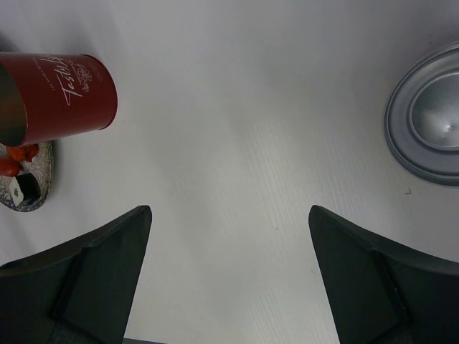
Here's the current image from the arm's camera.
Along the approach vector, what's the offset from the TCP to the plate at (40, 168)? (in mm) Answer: 195
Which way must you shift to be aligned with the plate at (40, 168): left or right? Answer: left
